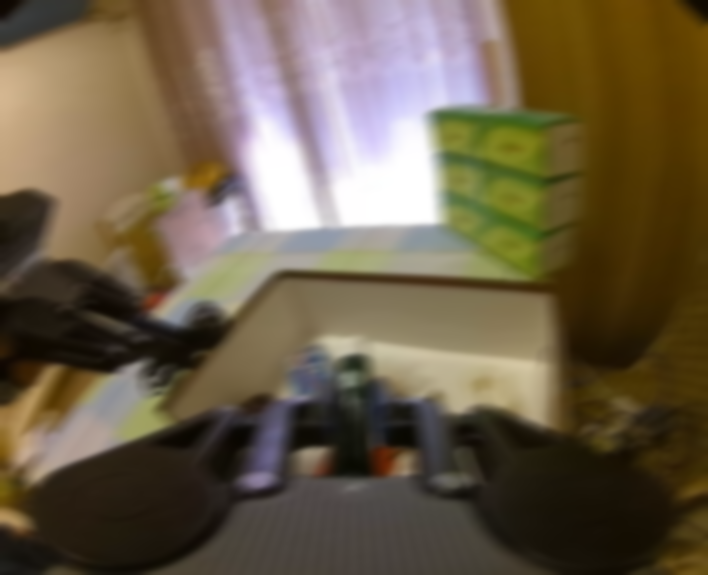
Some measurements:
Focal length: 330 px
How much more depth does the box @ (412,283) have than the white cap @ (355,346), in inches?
8.1
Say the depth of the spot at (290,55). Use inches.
46.3
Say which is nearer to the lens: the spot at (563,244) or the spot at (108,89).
spot at (563,244)
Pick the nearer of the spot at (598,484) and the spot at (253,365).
spot at (598,484)
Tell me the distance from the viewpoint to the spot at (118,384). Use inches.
20.1
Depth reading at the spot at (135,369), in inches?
21.1
